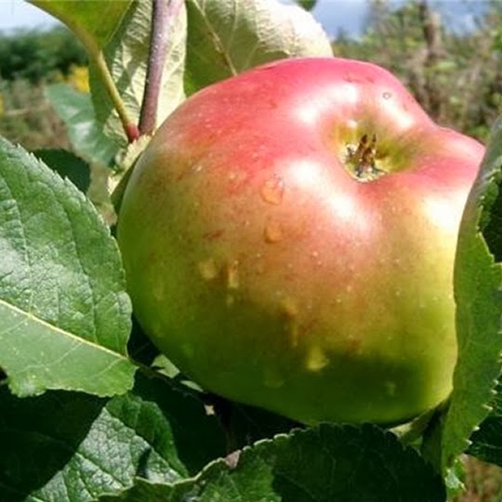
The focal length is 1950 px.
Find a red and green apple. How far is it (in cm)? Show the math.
Location: (302, 243)
Edge pixels: (238, 75), (375, 421)
Span in pixels = sqrt((375 - 238)^2 + (421 - 75)^2) = 372 px
Real span ≈ 7.4 cm
Depth = focal length * real span / span in pixels = 1950 * 7.4 / 372 = 38.8 cm
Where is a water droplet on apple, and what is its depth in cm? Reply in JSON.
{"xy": [232, 275], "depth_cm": 37.7}
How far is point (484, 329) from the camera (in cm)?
35.2
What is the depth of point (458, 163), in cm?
40.6
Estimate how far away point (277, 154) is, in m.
0.389
